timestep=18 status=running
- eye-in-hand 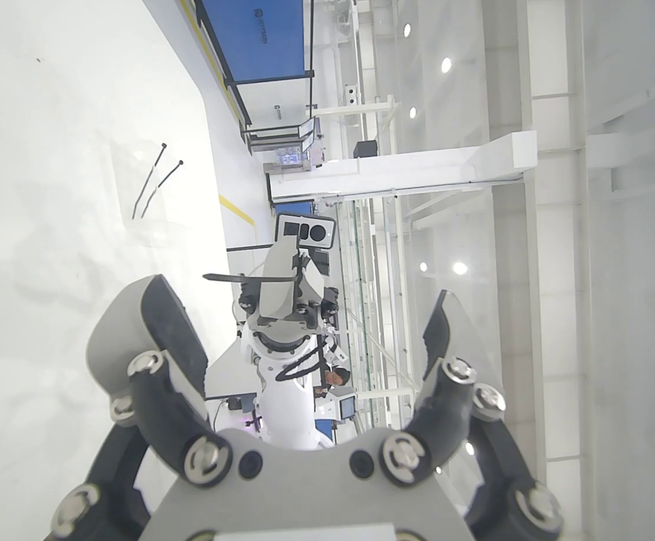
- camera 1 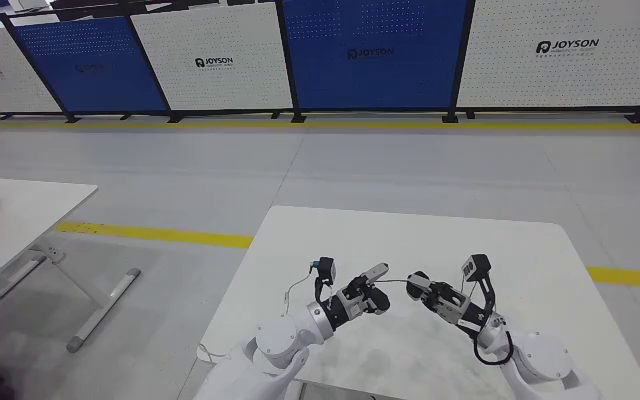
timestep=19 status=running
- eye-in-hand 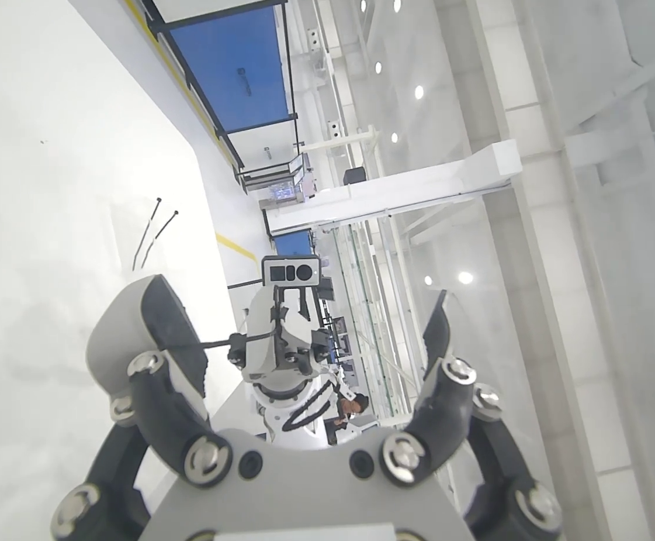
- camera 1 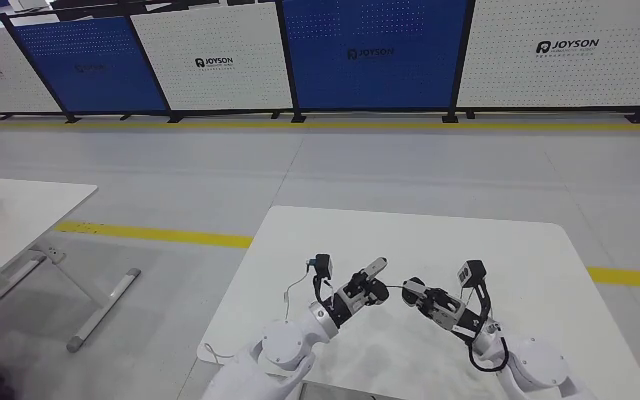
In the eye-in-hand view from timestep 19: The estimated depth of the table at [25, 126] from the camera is 21 cm.
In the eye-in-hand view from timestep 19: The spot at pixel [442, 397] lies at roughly 8 cm from the camera.
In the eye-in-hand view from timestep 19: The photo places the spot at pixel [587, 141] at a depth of 272 cm.
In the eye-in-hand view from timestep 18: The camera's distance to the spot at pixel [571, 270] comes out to 299 cm.
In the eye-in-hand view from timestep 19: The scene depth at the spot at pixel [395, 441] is 6 cm.
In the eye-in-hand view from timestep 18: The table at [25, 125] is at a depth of 18 cm.
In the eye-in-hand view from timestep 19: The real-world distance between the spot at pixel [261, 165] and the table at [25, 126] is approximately 390 cm.
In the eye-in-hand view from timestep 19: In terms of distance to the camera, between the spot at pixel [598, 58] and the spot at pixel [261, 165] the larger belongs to the spot at pixel [261, 165].
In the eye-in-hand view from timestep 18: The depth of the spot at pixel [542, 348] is 304 cm.
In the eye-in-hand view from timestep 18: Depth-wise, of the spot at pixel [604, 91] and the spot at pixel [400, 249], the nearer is the spot at pixel [604, 91].
